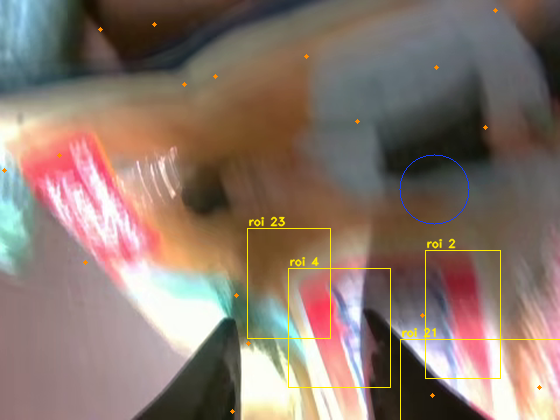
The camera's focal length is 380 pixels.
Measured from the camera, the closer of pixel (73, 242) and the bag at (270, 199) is the bag at (270, 199).
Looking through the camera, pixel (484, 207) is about 10.3 cm away.
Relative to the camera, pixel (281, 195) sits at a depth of 10.0 cm.
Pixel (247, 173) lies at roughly 9.8 cm from the camera.
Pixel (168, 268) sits 10.5 cm from the camera.
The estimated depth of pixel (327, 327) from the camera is 11.0 cm.
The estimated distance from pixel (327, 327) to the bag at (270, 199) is 4.2 cm.
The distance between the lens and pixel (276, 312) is 10.8 cm.
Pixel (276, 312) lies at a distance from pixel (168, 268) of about 3.3 cm.
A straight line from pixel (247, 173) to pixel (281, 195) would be 1.1 cm long.
